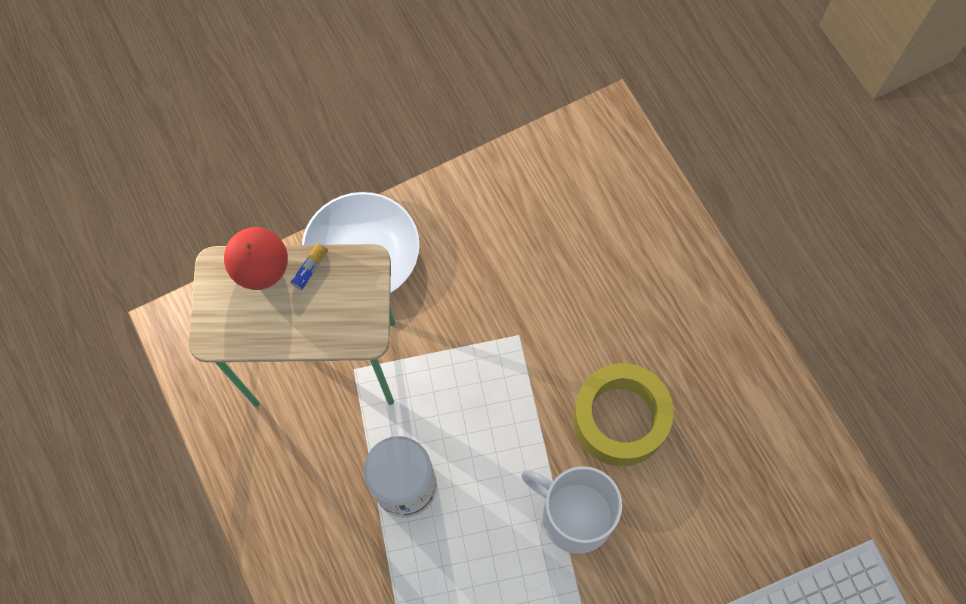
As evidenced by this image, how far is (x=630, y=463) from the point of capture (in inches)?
50.81

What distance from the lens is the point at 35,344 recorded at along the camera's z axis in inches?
92.67

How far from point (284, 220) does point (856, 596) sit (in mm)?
1563

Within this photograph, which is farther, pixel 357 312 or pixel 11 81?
pixel 11 81

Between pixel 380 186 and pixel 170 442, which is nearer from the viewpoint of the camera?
pixel 170 442

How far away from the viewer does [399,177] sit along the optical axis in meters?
2.467

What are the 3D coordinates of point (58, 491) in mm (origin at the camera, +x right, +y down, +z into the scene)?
(-866, 386, 2250)

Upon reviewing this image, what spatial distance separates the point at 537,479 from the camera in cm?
120.8

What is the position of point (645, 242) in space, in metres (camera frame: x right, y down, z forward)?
(0.205, -0.075, 1.393)

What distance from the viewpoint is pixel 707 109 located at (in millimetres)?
2509

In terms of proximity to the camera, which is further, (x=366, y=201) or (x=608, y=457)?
(x=366, y=201)

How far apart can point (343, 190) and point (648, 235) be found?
119.5cm

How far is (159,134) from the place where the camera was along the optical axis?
2.513m

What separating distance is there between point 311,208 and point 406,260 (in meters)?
1.121

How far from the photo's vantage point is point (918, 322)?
2.335 meters

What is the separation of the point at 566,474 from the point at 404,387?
24.4 centimetres

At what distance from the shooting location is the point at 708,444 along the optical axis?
1.308 m
